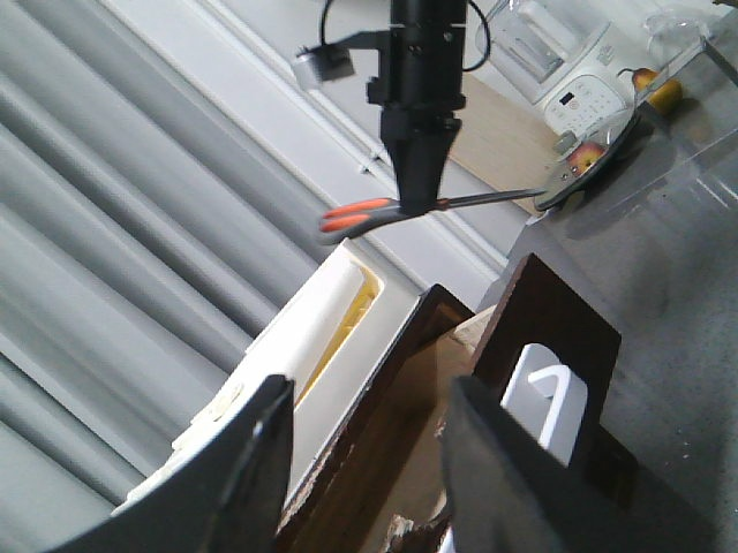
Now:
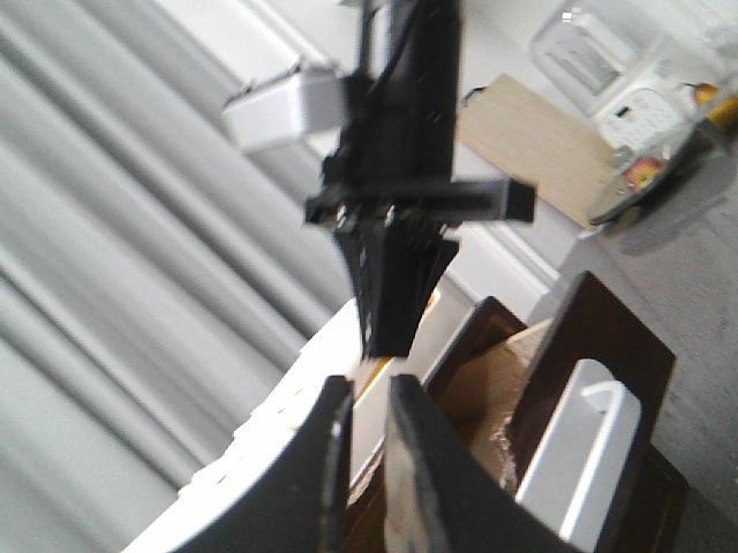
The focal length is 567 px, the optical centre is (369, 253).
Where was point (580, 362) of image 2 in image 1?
[526, 347]
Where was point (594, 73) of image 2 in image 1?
[539, 60]
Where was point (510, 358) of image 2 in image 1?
[457, 348]
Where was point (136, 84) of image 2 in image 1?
[65, 74]
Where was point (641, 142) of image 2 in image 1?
[584, 127]
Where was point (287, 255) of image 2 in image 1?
[234, 249]
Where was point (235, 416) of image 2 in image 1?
[183, 419]
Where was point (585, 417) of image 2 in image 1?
[532, 404]
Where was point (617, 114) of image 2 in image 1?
[561, 101]
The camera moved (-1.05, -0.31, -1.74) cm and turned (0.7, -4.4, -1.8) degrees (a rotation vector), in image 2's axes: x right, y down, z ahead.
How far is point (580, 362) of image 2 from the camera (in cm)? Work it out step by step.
Match in image 1: (526, 347)
Lens distortion: small
Corrected for the turn = (526, 347) rotated by (-0.7, 4.4, 1.8) degrees = (571, 362)
Shift in x = 571 − 580 = -9 px, too small to triangulate
Depth by eye ≈ 31.2 cm
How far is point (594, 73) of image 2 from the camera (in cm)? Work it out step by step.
Match in image 1: (539, 60)
Lens distortion: small
Corrected for the turn = (539, 60) rotated by (-0.7, 4.4, 1.8) degrees = (593, 69)
Shift in y = 69 − 73 = -4 px, too small to triangulate
Depth by eye ≈ 124.5 cm
